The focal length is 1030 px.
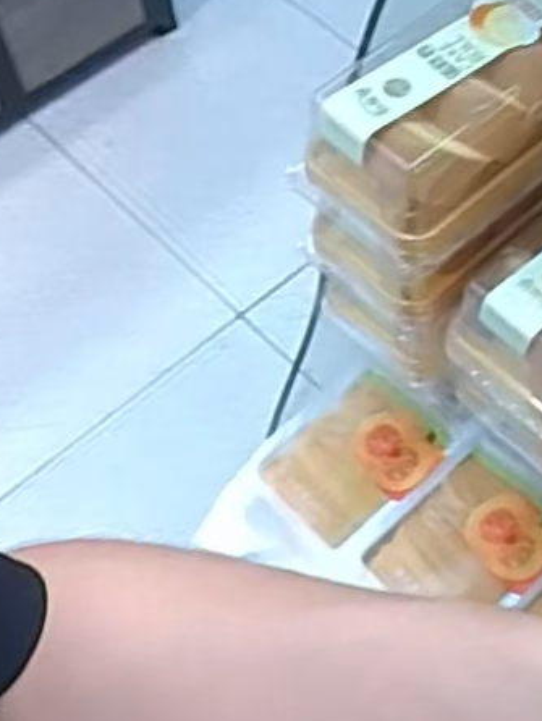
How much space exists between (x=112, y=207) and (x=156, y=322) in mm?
297

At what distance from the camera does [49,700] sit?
0.310 meters

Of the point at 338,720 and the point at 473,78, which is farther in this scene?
the point at 473,78

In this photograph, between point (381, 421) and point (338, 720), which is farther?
point (381, 421)

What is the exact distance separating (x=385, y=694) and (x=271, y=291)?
1.645 metres

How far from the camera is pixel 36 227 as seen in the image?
77.55 inches

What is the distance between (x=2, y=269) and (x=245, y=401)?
522mm

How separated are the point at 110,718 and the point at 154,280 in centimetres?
165.2

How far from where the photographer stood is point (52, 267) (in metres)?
1.924

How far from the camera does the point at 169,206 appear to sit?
6.658 ft

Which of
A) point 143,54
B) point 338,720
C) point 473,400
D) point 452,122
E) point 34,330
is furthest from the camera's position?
point 143,54

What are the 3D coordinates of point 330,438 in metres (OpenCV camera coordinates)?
(0.049, 0.064, 0.831)

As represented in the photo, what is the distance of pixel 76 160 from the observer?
6.828 feet

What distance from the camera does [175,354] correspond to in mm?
1825

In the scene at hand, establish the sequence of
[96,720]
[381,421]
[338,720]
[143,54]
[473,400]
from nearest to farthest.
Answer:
[338,720] → [96,720] → [473,400] → [381,421] → [143,54]

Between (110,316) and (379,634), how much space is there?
1635 millimetres

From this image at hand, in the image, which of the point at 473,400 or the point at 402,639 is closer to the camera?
the point at 402,639

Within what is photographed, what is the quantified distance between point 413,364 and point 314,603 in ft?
1.344

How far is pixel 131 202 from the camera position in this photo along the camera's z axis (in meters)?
2.044

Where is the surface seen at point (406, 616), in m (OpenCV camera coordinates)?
(0.037, 0.069, 0.276)

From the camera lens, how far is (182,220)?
202.2 cm

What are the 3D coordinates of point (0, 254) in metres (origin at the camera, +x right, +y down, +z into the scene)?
(-0.497, -0.195, 1.923)

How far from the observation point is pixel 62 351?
1.827 meters
